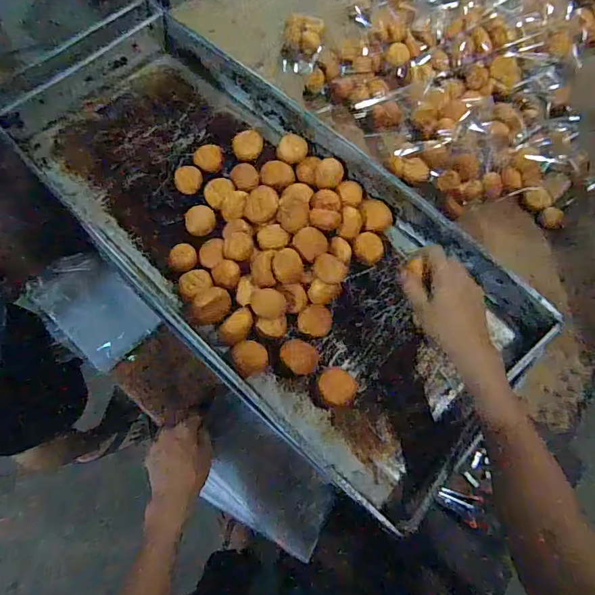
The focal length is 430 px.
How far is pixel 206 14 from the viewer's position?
1050 mm

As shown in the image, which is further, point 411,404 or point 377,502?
point 411,404

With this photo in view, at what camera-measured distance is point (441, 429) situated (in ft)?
1.950

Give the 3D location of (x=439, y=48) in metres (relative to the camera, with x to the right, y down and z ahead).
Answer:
(0.317, -0.558, 0.964)

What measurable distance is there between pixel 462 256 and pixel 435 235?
0.163 ft

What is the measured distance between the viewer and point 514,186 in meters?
0.854

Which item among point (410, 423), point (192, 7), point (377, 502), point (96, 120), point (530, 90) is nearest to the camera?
point (377, 502)

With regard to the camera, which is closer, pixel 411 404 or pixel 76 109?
pixel 411 404

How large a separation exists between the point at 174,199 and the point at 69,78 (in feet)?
0.973

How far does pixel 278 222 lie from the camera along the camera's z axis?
644 millimetres

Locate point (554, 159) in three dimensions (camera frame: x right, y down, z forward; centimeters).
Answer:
(49.6, -26.7, 84.1)

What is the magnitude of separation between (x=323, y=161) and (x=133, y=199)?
1.041 ft

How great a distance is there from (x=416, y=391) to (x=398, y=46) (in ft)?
2.436

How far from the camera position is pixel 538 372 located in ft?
2.419

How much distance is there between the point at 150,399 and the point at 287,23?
0.910m

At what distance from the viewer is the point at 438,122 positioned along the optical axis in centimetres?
85.9

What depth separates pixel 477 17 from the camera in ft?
3.064

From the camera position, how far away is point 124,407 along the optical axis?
68.9 centimetres

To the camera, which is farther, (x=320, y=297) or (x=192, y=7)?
(x=192, y=7)

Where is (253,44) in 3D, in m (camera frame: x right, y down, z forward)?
(-0.104, -0.595, 1.003)

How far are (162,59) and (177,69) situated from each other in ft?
0.109

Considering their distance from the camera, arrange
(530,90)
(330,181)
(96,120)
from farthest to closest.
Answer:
(530,90) > (96,120) > (330,181)

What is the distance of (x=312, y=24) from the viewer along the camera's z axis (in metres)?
1.017
